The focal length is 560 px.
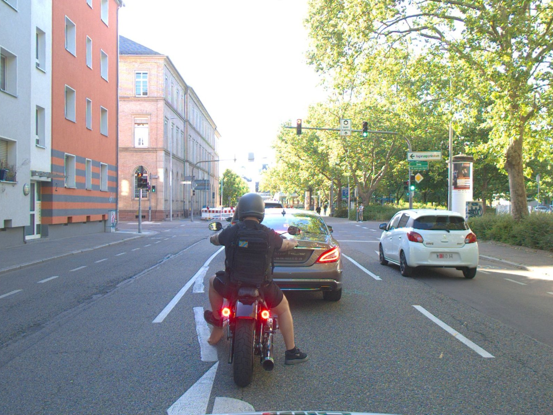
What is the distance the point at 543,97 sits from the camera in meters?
24.3

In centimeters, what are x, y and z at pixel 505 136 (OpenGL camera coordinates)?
(904, 269, -2200)

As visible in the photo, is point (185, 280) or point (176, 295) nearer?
point (176, 295)

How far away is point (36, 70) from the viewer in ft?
67.2

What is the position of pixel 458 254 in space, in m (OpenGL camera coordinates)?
(3.78, -0.93, -11.58)

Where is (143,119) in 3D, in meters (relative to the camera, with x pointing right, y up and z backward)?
(-11.51, 7.26, -48.33)

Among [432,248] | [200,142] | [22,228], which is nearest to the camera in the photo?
[432,248]

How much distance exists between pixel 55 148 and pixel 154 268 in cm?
1075

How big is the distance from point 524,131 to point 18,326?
21.8 meters

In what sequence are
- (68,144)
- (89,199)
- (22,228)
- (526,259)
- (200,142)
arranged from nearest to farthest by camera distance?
(526,259)
(22,228)
(68,144)
(89,199)
(200,142)

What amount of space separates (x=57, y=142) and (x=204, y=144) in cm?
5419

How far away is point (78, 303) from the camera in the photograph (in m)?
8.95

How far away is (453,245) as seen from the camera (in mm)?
11611

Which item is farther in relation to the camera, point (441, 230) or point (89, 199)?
point (89, 199)

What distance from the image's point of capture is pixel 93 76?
88.2 ft

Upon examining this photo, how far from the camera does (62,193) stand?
2302cm

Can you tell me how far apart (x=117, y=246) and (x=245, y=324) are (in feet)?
59.6

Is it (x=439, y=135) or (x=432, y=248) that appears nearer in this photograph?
(x=432, y=248)

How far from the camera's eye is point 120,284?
11.2 meters

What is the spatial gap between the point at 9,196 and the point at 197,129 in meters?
52.5

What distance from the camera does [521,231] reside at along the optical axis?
1941 cm

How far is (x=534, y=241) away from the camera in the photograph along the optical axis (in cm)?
1866

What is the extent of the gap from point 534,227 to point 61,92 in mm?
18599
